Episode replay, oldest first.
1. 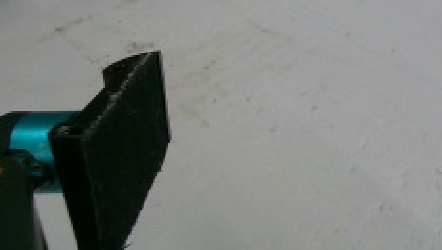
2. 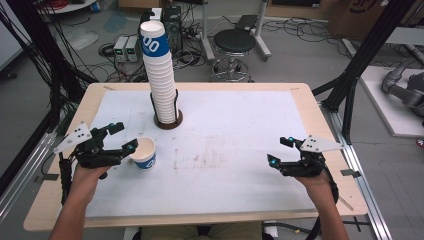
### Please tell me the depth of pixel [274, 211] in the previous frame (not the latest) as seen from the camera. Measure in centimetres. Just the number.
21.8

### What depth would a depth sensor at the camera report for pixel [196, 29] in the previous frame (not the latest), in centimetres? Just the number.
34.0

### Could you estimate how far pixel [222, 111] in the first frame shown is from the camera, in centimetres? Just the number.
27.1

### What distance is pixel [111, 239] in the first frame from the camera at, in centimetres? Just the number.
8.3

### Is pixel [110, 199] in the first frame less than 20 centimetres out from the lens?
yes

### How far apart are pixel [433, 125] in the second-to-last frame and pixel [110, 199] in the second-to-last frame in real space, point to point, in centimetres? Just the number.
22.2

